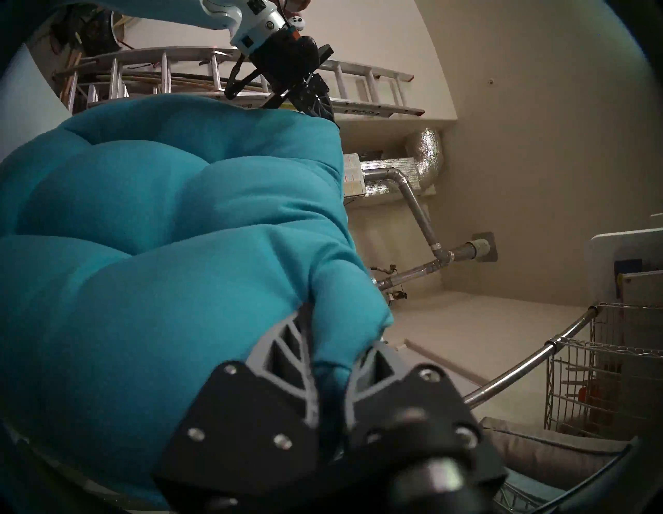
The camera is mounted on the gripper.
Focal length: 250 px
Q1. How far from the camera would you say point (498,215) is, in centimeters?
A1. About 211.3 centimeters

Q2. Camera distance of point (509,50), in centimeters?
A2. About 158.2 centimeters

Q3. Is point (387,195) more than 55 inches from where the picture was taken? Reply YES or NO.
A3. YES

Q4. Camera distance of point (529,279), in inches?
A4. About 75.9 inches

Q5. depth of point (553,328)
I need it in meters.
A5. About 1.385 meters

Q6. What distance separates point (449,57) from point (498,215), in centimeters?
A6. About 160.7 centimeters

